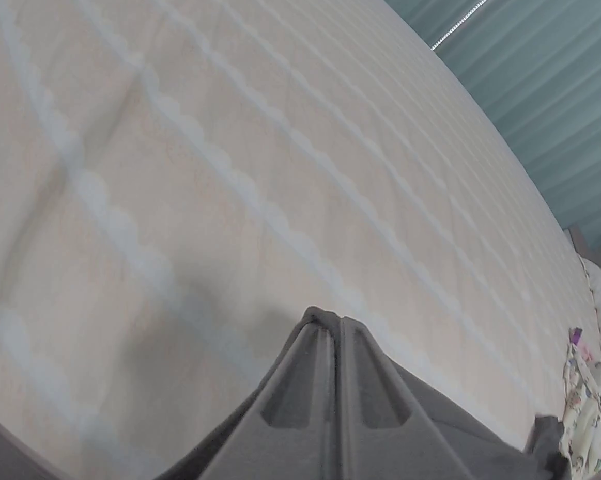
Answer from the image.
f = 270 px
how far apart pixel [212, 75] and pixel [233, 150]
Answer in cm.

8.1

does pixel [256, 45] exceed 20 centimetres in distance from the camera
Answer yes or no.

Yes.

How far is pixel [212, 75] from me, looking through this camera (cm)?

19.8

